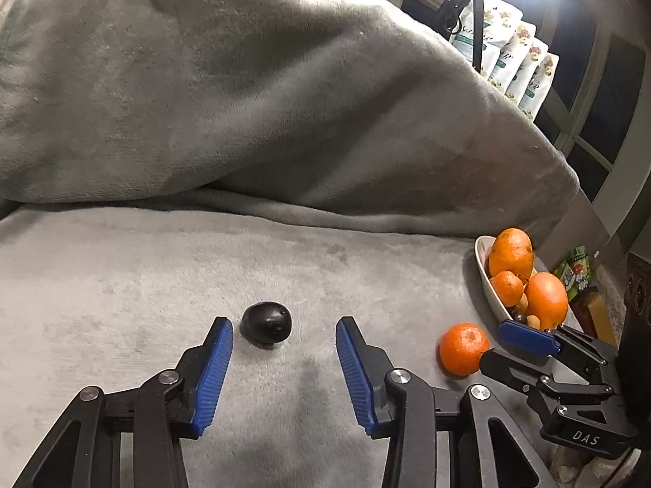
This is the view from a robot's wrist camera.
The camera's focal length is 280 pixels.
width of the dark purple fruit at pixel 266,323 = 2.8 centimeters
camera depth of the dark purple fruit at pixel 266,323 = 14.4 centimeters
